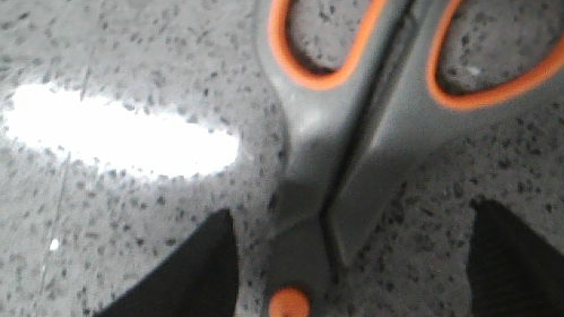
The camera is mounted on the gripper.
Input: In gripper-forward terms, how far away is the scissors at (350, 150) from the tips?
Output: 1.0 inches
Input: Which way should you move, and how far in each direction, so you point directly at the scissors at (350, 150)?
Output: left by 0.1 inches, then up by 0.4 inches
